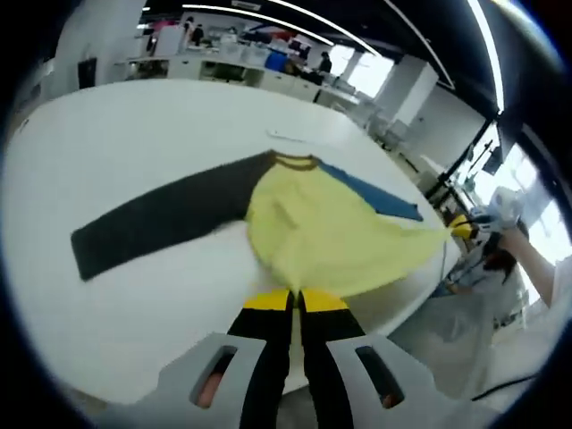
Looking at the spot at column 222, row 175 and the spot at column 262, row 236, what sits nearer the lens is the spot at column 262, row 236.
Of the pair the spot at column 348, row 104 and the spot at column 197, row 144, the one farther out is the spot at column 348, row 104.
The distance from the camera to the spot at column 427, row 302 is 32.8 cm.
